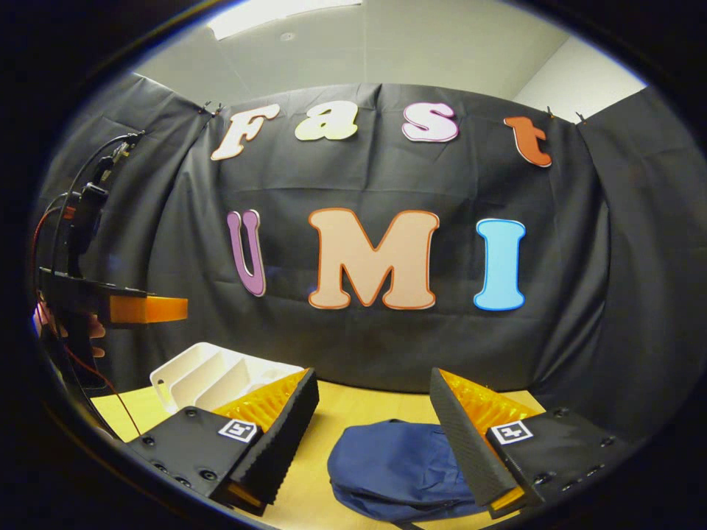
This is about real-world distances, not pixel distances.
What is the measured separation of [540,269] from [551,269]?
49 mm

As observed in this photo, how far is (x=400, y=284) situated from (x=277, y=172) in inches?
22.17

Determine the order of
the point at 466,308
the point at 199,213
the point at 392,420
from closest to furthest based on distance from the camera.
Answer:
the point at 392,420, the point at 466,308, the point at 199,213

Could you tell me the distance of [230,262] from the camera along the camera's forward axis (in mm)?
741

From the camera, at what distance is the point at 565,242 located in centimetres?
53.0

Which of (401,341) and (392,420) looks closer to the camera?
(392,420)

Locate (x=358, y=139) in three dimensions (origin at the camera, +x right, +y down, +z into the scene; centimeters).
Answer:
(0.3, -44.5, 64.3)

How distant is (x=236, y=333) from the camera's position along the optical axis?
0.741 meters

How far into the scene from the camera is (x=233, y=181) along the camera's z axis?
73.8 centimetres

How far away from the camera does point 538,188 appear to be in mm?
550

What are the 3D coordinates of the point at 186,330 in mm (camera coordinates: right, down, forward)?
(-647, 268, 703)

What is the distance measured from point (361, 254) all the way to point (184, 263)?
675mm

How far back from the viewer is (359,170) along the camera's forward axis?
645mm

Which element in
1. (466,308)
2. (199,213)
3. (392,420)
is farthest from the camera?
(199,213)

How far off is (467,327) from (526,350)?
0.248 m

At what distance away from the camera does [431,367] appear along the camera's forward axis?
623 mm

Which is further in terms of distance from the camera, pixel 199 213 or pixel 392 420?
pixel 199 213

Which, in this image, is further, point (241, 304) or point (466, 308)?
point (241, 304)

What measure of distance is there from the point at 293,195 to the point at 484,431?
74.1 centimetres

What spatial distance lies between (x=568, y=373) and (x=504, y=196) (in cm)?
77.0

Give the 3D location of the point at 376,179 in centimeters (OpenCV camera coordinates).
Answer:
(6.2, -28.2, 64.0)

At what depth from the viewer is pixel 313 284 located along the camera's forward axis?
68.7 centimetres

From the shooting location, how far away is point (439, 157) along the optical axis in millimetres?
602
